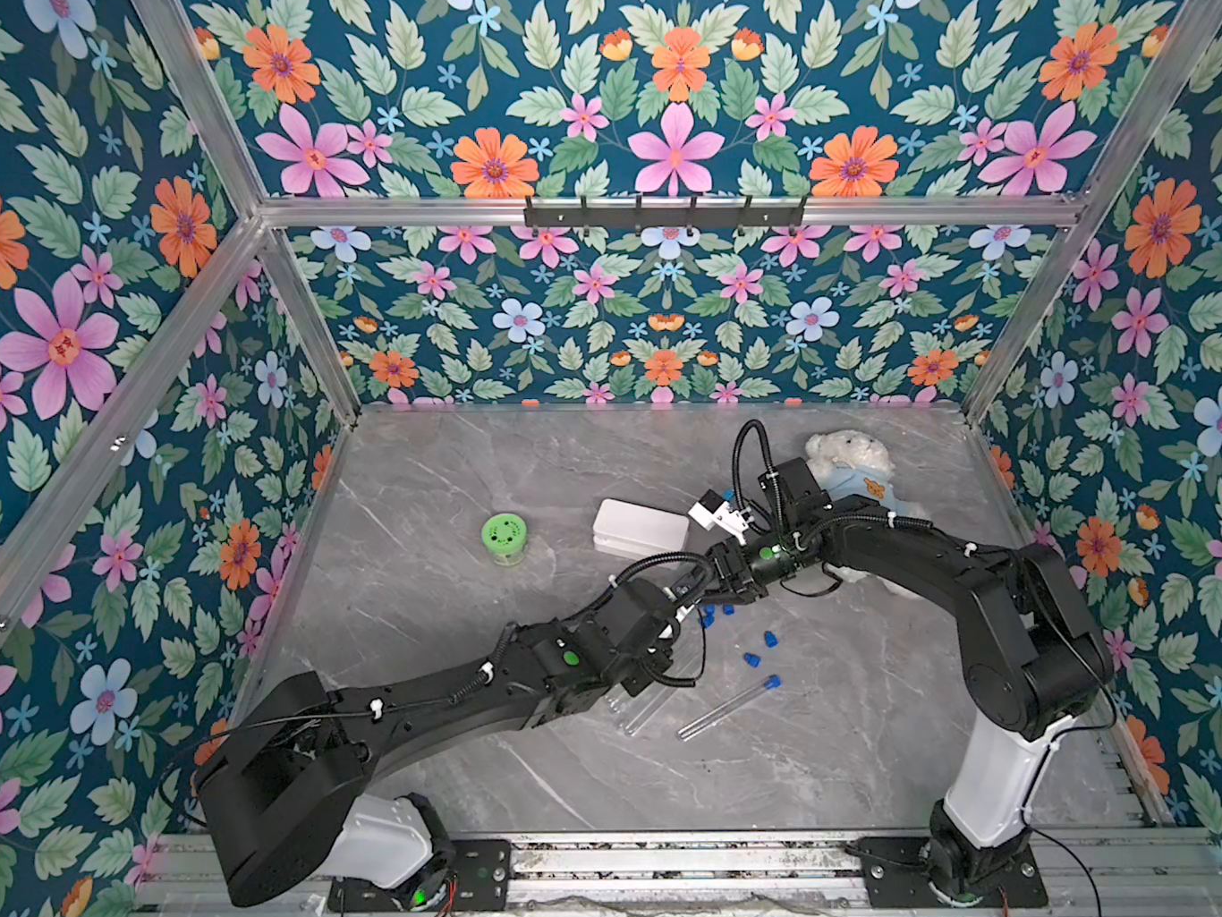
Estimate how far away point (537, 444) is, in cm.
117.2
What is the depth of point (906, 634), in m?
0.95
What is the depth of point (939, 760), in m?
0.83
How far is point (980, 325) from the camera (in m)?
1.14
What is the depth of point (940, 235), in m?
1.00
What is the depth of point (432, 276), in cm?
105.1
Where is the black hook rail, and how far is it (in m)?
(638, 214), 0.938 m
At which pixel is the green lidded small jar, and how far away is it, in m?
(504, 535), 0.993 m
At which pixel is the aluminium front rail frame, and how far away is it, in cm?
(1215, 882), 75.9 cm
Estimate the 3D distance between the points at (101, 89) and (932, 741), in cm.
123.8
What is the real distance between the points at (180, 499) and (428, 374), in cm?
48.2
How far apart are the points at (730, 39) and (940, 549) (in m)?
0.64
